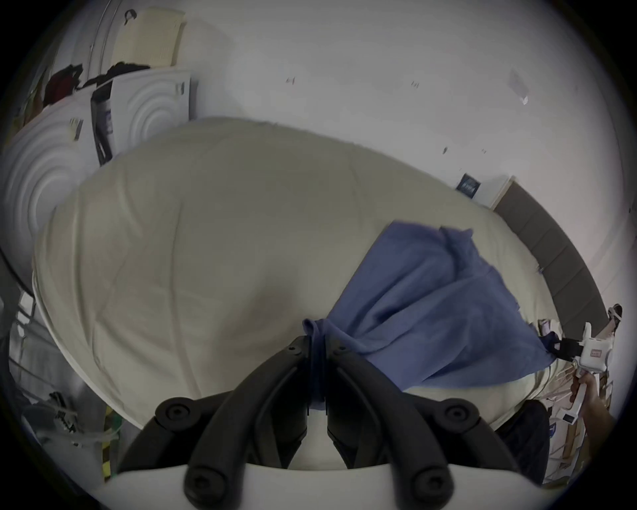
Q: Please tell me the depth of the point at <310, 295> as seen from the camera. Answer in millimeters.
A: roughly 231 mm
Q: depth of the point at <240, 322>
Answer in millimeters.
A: roughly 188 mm
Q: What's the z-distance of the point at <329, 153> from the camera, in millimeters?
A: roughly 616 mm
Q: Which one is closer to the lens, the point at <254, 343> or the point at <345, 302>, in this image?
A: the point at <254, 343>
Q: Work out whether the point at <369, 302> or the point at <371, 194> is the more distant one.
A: the point at <371, 194>
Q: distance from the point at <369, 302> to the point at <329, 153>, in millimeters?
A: roughly 573 mm
